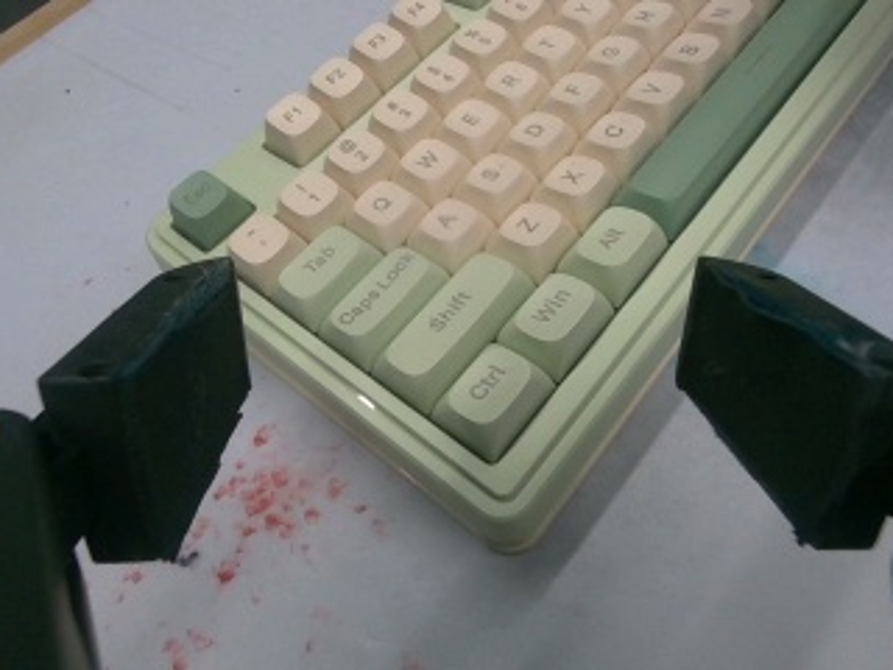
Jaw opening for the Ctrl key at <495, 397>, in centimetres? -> 1.7 centimetres
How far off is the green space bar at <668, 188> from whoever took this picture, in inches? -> 5.8 inches
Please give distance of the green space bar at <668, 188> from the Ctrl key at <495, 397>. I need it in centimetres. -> 6.9 centimetres
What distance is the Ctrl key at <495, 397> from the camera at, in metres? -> 0.127 metres
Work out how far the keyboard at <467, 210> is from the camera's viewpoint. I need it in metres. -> 0.155 metres
